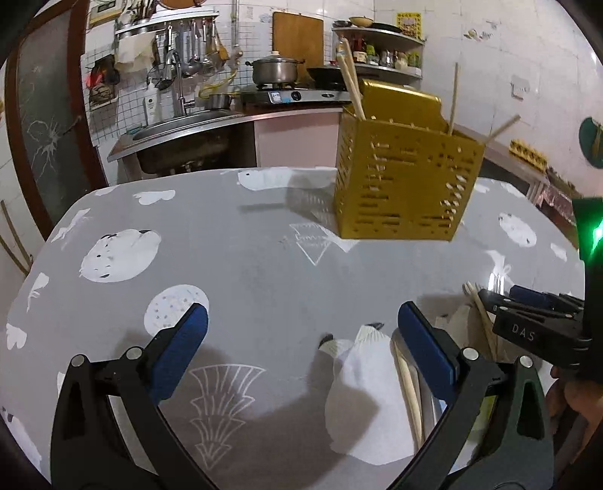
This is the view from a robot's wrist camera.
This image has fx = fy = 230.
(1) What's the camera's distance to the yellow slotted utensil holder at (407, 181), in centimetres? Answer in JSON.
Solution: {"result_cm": 20.6}
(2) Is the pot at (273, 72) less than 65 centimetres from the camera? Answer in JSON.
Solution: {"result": false}
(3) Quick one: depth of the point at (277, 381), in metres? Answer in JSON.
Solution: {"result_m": 0.133}
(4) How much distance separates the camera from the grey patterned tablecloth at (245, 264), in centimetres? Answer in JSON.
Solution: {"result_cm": 21.4}
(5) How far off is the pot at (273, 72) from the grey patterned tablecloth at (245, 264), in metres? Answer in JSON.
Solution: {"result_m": 1.141}
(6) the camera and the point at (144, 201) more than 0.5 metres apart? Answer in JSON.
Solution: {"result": false}
